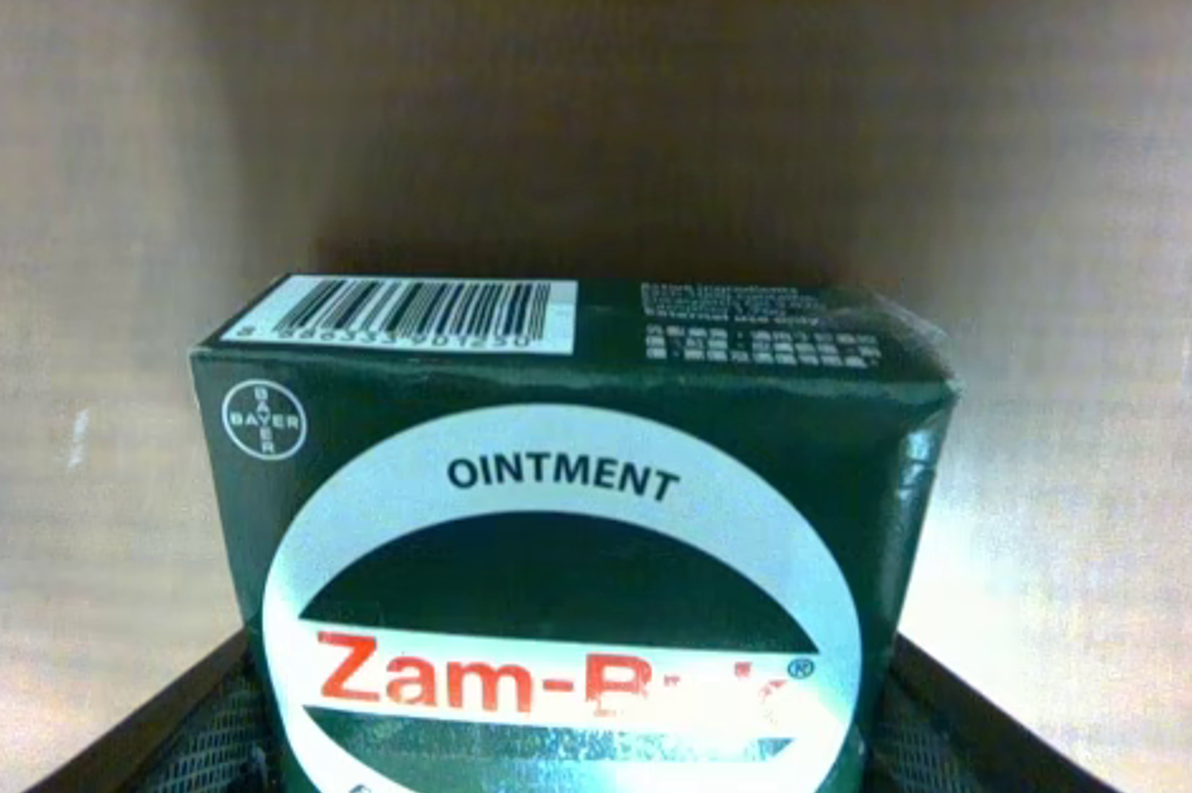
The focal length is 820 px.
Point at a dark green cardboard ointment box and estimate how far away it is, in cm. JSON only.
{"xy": [572, 483], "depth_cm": 6.5}
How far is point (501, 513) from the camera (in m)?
0.066
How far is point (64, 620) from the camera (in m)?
0.126
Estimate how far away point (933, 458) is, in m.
0.064
